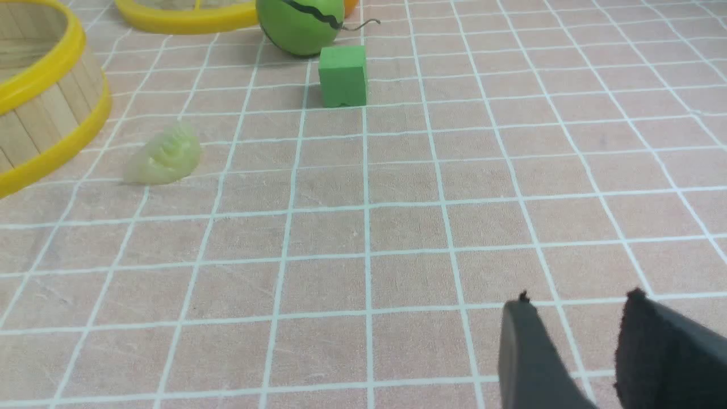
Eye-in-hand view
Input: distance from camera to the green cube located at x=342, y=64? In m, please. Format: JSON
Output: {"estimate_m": 0.395}
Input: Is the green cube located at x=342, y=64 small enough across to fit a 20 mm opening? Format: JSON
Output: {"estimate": false}
